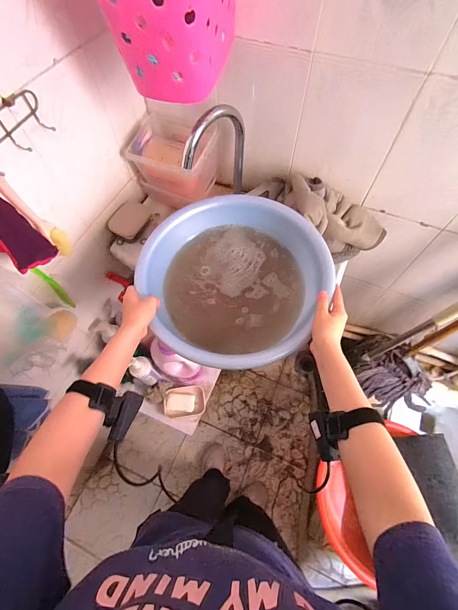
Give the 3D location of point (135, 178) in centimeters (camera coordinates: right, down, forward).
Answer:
(-25.6, -34.8, 79.9)

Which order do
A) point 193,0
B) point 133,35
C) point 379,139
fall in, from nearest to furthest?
point 193,0, point 133,35, point 379,139

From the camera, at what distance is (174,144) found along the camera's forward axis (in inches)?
31.29

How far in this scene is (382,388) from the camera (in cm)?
116.9

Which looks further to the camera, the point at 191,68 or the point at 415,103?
the point at 415,103

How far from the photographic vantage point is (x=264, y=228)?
68.5 centimetres

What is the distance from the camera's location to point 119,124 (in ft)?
2.235

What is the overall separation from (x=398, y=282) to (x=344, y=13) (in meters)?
0.725

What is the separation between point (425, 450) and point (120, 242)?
1.121m

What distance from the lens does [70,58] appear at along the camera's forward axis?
523mm

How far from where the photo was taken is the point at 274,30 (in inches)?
20.98

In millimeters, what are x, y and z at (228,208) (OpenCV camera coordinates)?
(-1, -220, 664)

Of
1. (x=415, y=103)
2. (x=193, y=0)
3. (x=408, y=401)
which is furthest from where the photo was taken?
(x=408, y=401)

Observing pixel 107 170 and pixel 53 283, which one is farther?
pixel 107 170

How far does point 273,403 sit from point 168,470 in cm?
53.8

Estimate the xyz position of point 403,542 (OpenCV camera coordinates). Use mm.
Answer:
(159, 216, 265)

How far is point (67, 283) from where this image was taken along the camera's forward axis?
28.28 inches

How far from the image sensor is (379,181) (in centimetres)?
68.8

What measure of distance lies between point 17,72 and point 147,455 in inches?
50.35

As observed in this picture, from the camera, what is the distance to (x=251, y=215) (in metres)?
0.678

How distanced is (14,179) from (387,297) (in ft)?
3.544

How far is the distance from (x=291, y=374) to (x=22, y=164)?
4.193 ft

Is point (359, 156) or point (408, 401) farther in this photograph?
point (408, 401)
